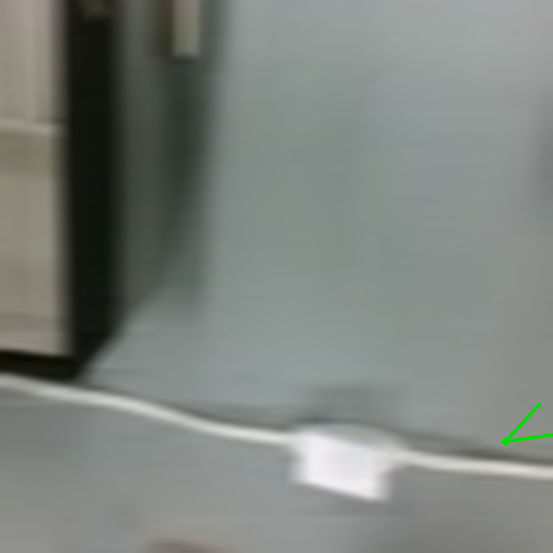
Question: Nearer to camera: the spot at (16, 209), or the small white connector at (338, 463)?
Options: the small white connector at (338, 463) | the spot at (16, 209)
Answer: the spot at (16, 209)

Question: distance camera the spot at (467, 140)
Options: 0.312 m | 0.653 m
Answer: 0.312 m

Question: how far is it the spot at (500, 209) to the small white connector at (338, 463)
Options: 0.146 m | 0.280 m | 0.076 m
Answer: 0.146 m

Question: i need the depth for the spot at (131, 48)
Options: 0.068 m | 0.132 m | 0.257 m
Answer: 0.257 m

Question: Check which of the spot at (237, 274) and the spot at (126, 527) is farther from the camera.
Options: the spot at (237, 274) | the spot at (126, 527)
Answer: the spot at (126, 527)

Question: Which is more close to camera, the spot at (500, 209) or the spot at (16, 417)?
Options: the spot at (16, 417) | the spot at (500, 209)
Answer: the spot at (500, 209)

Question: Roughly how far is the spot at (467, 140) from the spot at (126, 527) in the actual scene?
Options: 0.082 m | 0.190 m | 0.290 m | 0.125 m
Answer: 0.290 m

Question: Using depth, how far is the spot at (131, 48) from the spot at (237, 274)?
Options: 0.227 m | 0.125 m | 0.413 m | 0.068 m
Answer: 0.125 m

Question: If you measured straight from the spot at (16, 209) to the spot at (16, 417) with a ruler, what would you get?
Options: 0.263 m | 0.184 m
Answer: 0.184 m

